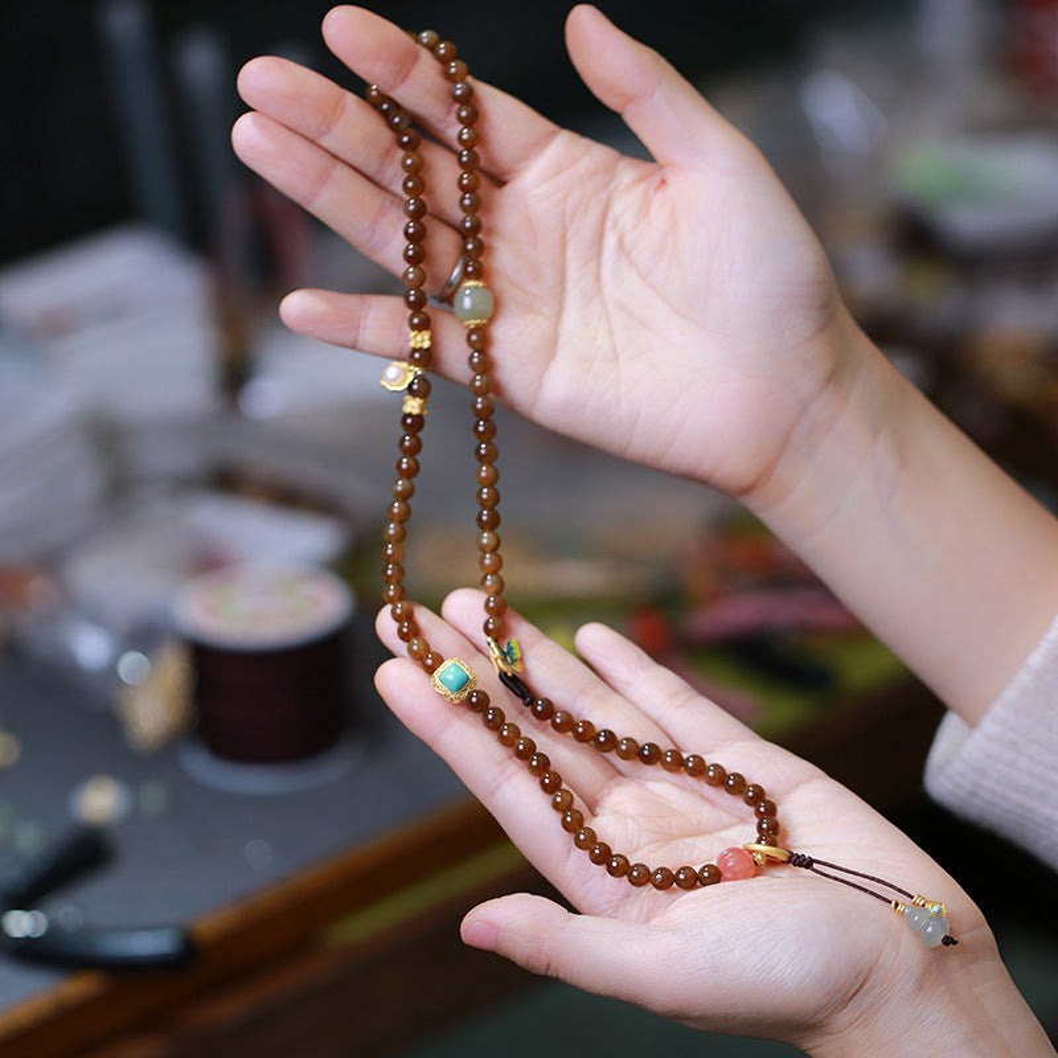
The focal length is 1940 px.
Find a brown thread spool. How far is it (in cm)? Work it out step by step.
Pixel: (267, 660)
Endpoints: (257, 566), (278, 762)
Size in the image = √((278 - 257)² + (762 - 566)²) = 197 px
Real size ≈ 7.0 cm
Depth = focal length · real size / size in the image = 1940 · 7.0 / 197 = 68.9 cm
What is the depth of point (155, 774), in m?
0.699
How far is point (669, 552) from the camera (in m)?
0.829
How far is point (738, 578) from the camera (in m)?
0.823
